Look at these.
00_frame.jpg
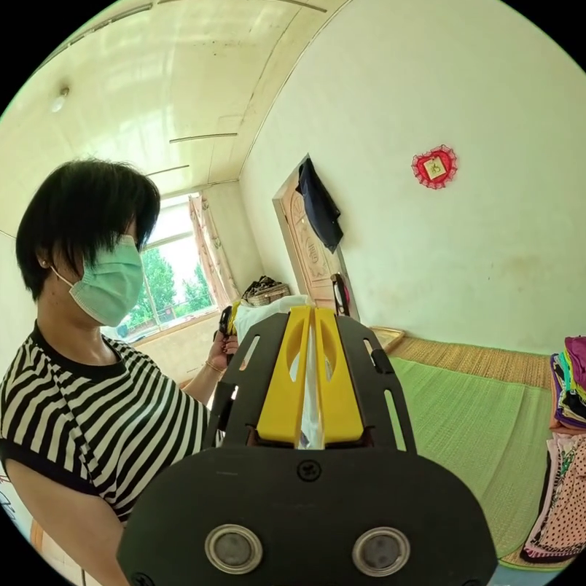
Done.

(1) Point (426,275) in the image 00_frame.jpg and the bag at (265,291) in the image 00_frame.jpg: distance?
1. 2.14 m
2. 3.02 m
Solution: 1
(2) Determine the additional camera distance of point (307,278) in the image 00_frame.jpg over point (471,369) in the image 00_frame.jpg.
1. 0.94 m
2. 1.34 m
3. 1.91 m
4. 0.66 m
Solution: 3
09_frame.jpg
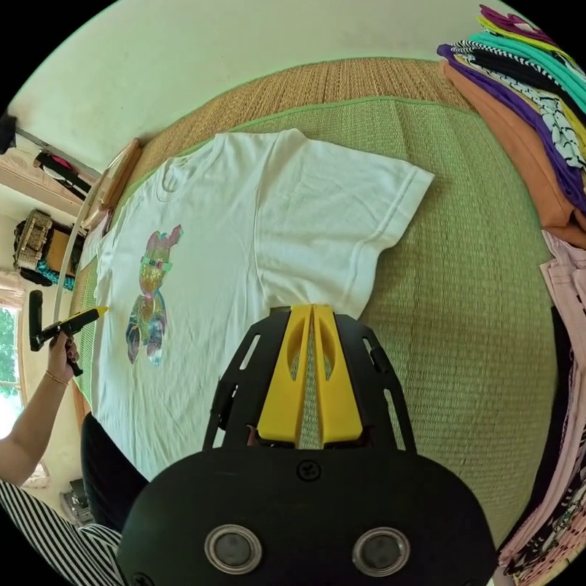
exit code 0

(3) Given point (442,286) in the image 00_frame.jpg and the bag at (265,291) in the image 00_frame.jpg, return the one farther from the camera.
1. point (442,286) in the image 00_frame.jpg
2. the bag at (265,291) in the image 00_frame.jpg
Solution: 2
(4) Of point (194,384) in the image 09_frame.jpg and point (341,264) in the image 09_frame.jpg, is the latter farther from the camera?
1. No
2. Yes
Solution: 1
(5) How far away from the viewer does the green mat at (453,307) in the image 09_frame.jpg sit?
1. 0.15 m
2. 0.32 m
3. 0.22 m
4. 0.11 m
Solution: 1
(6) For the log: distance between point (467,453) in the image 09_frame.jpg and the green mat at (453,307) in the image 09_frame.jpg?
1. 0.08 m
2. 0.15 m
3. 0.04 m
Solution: 2
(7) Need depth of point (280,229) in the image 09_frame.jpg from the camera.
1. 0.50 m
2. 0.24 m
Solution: 2
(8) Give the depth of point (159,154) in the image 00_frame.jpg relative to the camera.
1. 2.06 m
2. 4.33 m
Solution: 1
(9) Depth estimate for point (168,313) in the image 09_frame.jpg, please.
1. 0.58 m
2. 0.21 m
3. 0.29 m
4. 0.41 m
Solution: 3
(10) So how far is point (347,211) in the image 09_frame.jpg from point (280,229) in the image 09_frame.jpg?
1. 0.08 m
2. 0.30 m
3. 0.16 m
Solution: 1
